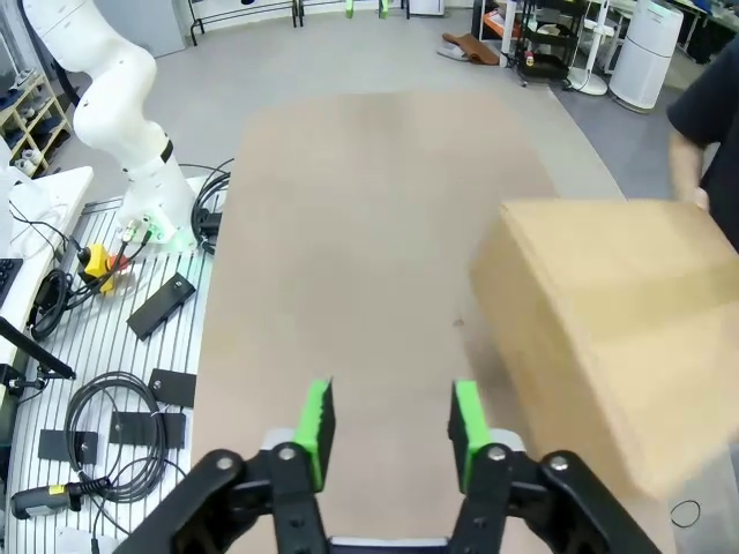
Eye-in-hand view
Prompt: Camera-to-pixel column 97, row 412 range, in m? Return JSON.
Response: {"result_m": 0.62}

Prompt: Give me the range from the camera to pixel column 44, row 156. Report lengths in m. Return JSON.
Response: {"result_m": 2.25}

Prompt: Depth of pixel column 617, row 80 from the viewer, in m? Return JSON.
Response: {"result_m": 2.34}

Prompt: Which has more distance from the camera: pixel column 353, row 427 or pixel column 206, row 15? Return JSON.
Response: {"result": "pixel column 206, row 15"}

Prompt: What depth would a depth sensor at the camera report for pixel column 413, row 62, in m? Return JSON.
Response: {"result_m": 2.65}

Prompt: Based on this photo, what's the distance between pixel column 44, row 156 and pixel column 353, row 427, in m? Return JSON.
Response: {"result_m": 3.17}

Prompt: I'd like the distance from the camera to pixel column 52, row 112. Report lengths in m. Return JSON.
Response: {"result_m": 2.36}

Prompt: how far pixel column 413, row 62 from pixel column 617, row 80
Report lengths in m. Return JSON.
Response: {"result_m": 1.51}

